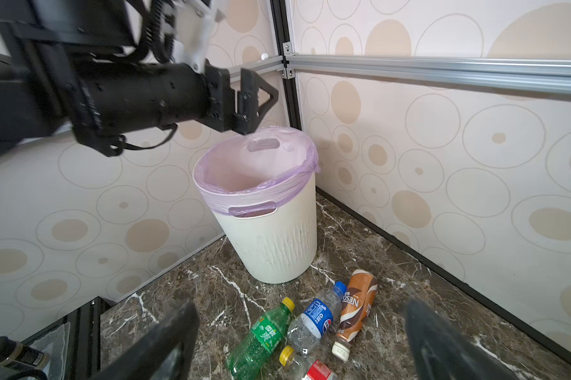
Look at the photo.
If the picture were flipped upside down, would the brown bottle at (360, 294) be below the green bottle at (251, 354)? yes
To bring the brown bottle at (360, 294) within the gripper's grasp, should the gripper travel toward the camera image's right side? yes
